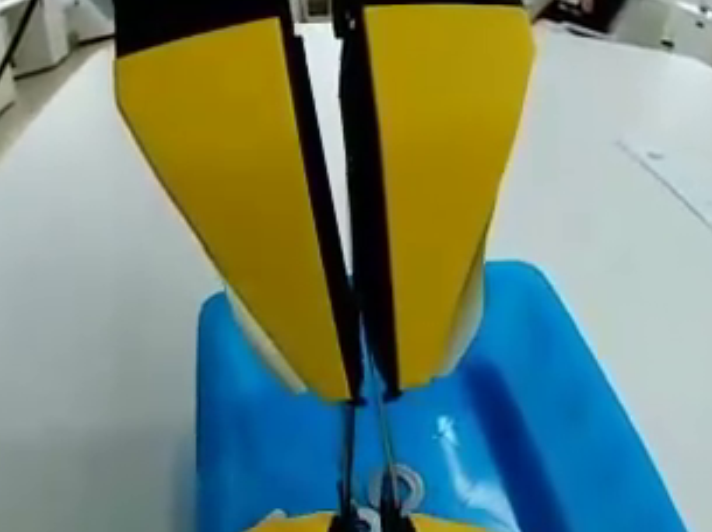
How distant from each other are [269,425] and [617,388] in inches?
5.96

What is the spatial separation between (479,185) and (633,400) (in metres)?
0.184

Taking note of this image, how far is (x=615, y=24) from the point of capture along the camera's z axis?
1.855 meters

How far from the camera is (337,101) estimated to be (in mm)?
440

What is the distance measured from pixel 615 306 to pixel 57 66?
4445mm

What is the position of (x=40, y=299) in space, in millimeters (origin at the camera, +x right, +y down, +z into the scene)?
(-175, 16, 234)

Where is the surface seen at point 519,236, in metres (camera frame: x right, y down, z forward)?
(0.096, -0.018, 0.280)

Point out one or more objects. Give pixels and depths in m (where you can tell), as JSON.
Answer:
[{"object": "container", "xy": [594, 484], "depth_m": 0.132}, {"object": "washers", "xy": [393, 488]}]

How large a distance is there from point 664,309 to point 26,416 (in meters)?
0.325

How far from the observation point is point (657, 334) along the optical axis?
219 millimetres

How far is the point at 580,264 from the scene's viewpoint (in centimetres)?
26.2

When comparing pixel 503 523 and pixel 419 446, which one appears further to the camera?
pixel 419 446

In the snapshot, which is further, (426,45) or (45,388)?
(45,388)

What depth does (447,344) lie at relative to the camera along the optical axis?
0.062m

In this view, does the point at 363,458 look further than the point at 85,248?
No

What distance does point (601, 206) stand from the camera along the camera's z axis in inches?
12.23

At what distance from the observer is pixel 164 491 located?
15.8 centimetres

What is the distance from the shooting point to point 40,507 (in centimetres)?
14.6
